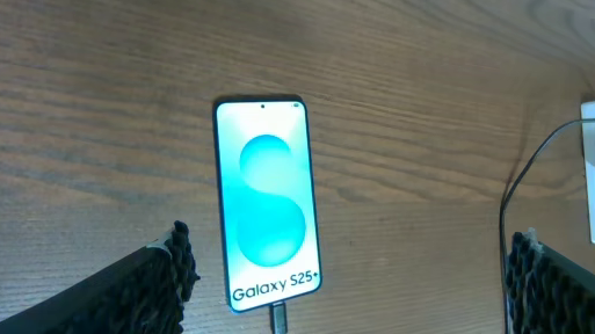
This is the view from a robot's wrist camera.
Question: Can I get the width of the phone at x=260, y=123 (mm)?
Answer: 75 millimeters

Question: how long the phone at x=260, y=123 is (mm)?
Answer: 161 millimeters

